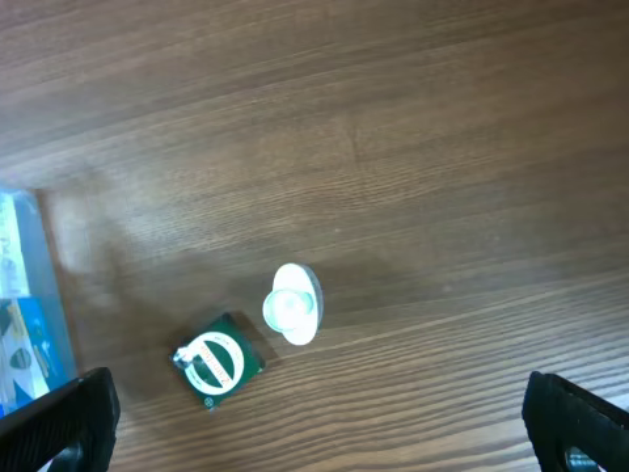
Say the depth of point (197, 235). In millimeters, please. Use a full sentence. The distance between the lens and point (197, 235) is 430 millimeters.
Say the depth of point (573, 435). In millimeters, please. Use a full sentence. The distance between the lens and point (573, 435) is 77 millimeters.
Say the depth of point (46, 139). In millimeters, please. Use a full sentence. The distance between the lens and point (46, 139) is 453 millimeters.
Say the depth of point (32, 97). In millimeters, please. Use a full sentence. The distance between the lens and point (32, 97) is 459 millimeters.
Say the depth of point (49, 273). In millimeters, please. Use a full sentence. The distance between the lens and point (49, 273) is 435 millimeters.
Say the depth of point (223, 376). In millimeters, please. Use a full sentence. The distance between the lens and point (223, 376) is 389 millimeters.
